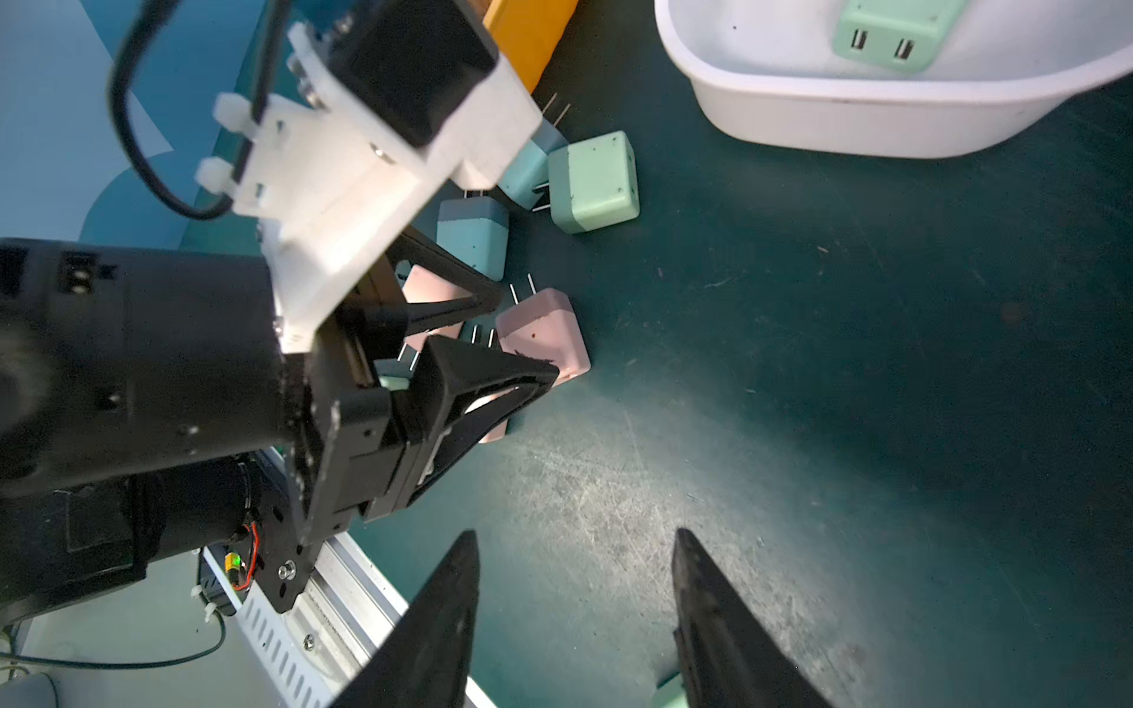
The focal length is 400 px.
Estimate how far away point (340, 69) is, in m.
0.079
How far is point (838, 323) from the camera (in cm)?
18.3
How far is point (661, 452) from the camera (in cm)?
20.9
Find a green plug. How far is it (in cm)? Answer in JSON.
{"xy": [891, 33], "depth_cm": 16.6}
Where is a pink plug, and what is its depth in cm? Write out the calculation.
Position in the image: (540, 333)
Endpoints: (512, 307), (589, 359)
Size in the image = √((589 - 512)² + (359 - 307)²) = 93 px
True size ≈ 5.1 cm
Depth = focal length · true size / size in the image = 400 · 5.1 / 93 = 21.9 cm
